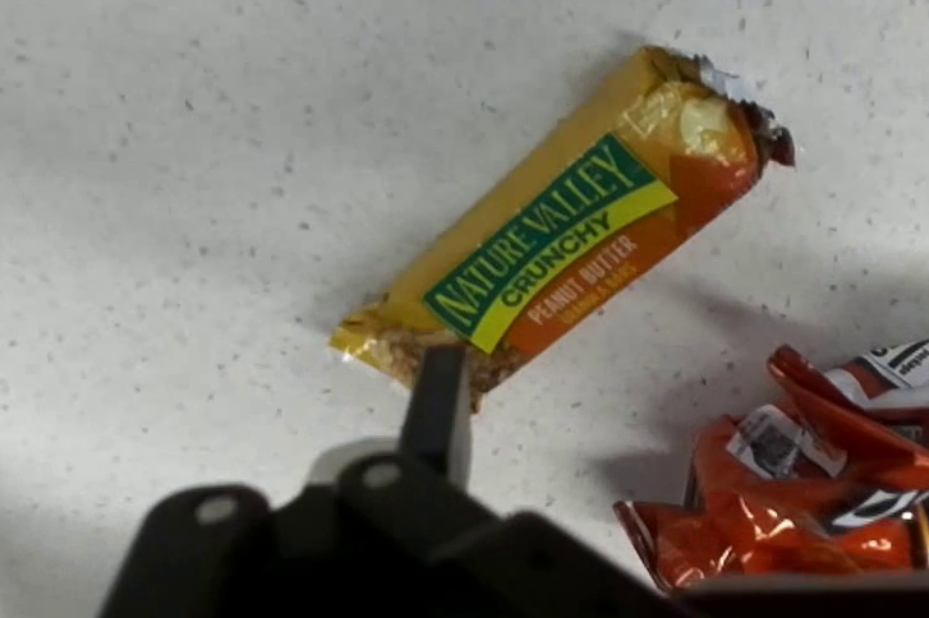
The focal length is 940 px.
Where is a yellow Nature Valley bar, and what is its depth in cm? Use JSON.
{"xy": [658, 152], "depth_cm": 22.4}
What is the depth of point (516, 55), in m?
0.233
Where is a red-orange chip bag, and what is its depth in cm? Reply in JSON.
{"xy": [840, 488], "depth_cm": 23.7}
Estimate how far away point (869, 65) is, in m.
0.234
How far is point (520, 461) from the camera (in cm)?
29.7
